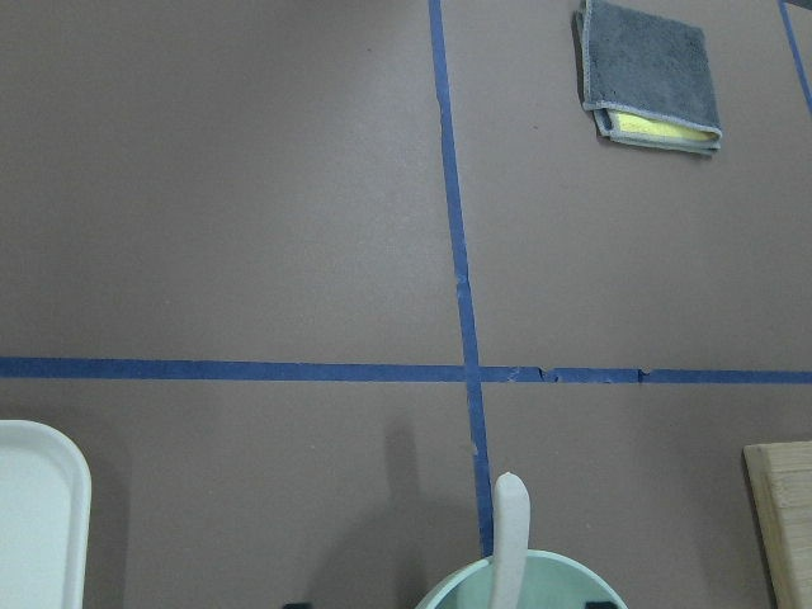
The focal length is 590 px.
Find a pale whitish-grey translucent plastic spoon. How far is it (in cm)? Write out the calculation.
Location: (511, 501)
Edges: (495, 540), (526, 541)
Span in pixels = sqrt((526 - 495)^2 + (541 - 540)^2) = 31 px
Actual span ≈ 1.5 cm
Distance from the camera = focal length * actual span / span in pixels = 590 * 1.5 / 31 = 28.5 cm
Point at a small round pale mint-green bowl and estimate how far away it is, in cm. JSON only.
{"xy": [560, 582], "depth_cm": 29.2}
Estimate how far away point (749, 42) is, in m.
0.560
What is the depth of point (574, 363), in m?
0.383
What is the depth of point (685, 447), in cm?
39.5
